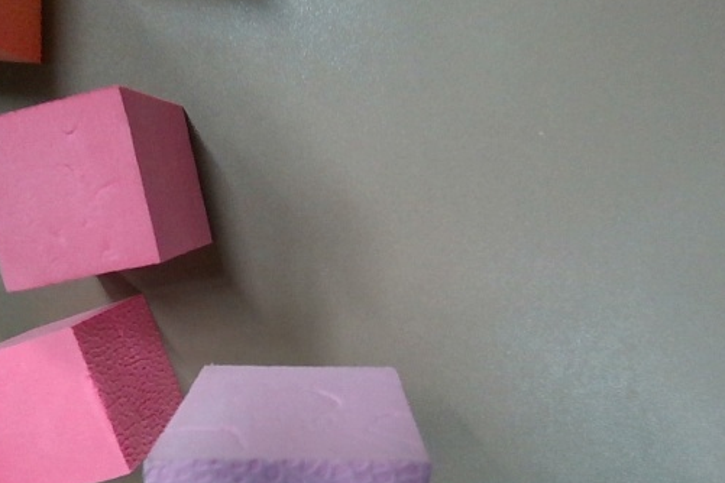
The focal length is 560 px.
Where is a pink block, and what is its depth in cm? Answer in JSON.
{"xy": [64, 405], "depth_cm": 20.7}
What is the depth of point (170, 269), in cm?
25.4
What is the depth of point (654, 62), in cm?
21.6
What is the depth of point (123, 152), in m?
0.185
